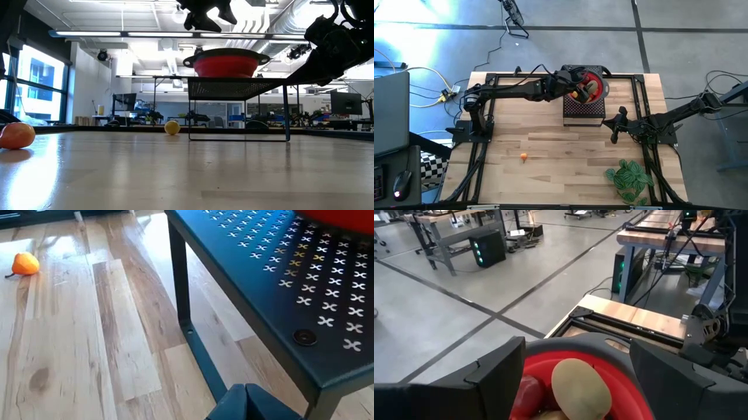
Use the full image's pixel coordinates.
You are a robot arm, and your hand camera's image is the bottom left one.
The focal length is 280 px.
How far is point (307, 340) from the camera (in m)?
0.108
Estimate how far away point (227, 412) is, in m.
0.079
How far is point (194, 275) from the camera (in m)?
0.400
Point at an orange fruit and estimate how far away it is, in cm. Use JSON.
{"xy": [25, 264], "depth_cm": 39.4}
